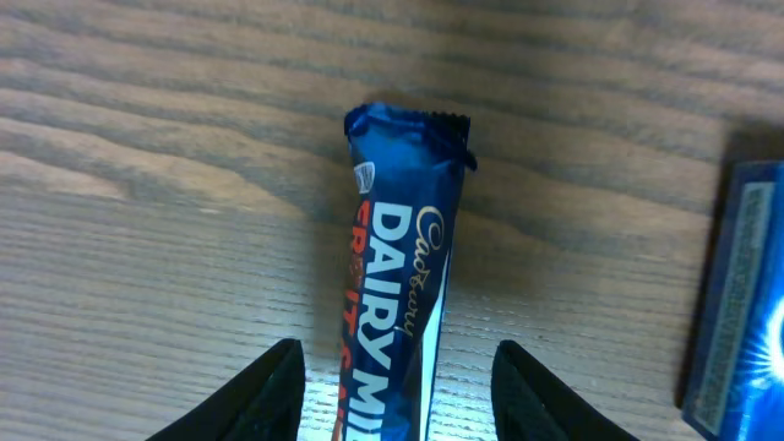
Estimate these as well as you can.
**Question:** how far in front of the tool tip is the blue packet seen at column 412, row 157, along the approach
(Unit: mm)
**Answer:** Approx. 24 mm.

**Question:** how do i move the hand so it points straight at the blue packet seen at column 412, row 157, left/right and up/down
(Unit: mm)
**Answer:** 5 mm to the right and 43 mm up.

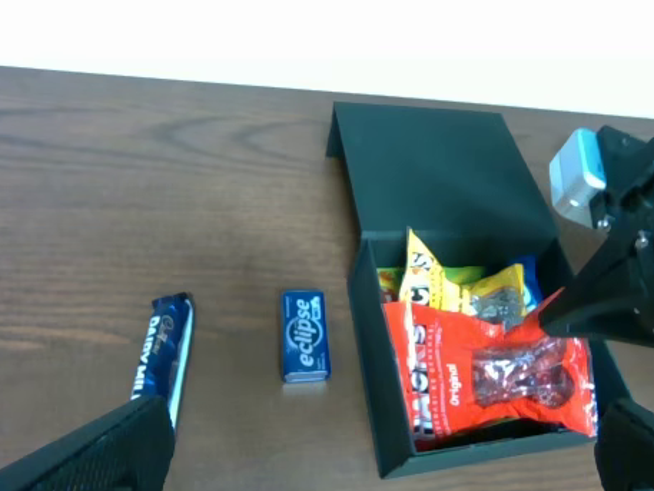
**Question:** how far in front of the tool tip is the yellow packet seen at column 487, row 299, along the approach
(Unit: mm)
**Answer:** Approx. 287 mm.

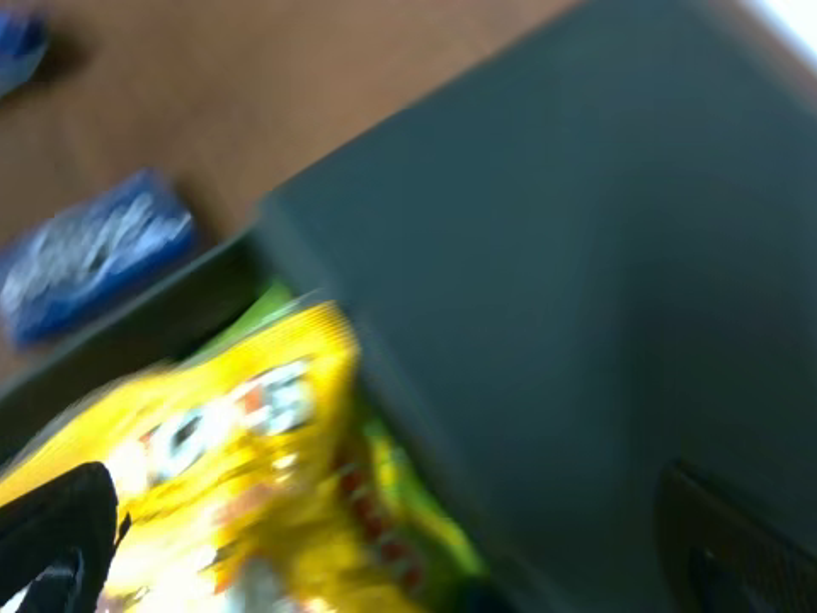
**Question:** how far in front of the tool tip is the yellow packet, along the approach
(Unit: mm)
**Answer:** Approx. 47 mm.

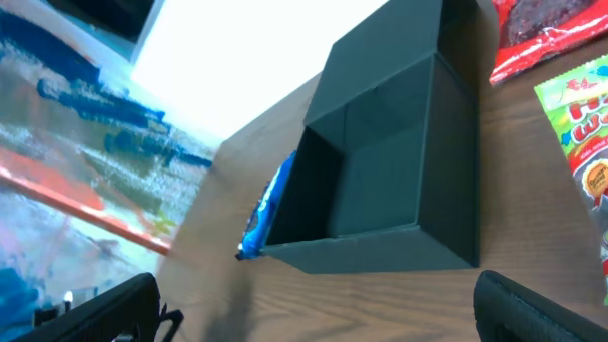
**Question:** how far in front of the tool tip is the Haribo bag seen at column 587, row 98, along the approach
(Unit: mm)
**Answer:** Approx. 171 mm.

